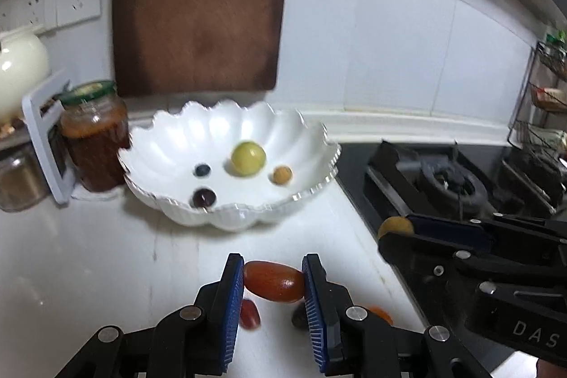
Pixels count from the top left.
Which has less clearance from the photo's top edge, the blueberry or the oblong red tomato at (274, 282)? the blueberry
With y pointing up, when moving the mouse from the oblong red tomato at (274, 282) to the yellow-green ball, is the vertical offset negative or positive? positive
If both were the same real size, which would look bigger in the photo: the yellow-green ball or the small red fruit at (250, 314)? the small red fruit
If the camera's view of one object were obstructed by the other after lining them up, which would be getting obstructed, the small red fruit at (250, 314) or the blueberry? the blueberry
